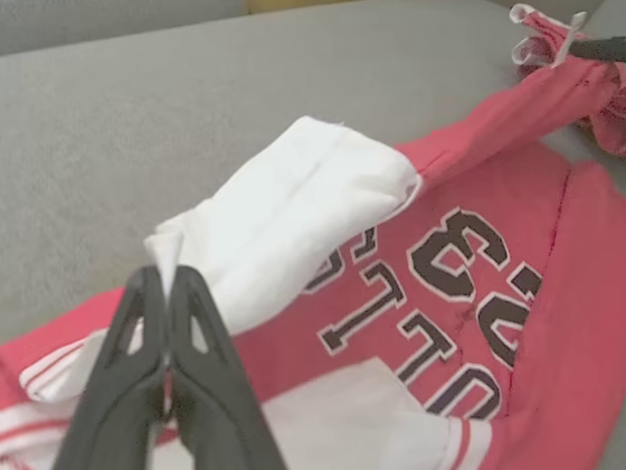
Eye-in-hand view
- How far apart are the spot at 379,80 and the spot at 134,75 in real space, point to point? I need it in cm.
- approx 20.0 cm
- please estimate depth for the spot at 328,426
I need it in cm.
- About 23.2 cm from the camera.
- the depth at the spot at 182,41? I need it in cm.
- Approximately 41.1 cm.
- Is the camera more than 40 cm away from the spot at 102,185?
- No
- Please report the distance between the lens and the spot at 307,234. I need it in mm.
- Roughly 163 mm from the viewpoint.
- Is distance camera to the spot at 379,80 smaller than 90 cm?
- Yes
